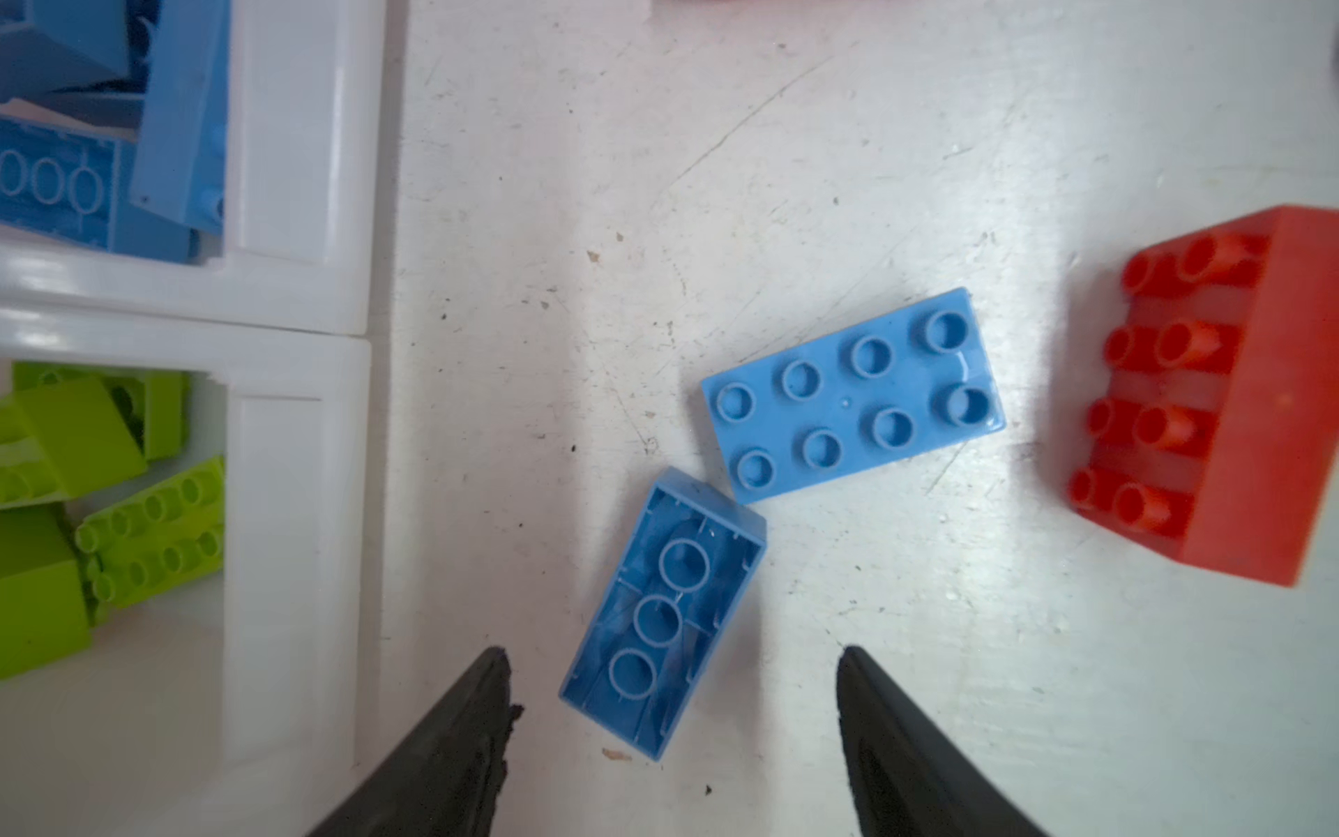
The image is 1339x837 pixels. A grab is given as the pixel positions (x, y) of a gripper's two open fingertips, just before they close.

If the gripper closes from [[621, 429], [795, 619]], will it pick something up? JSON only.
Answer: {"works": true}

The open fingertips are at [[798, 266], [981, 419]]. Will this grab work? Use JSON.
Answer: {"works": false, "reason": "off_balance"}

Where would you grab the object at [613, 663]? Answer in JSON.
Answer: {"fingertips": [[660, 403], [806, 557]]}

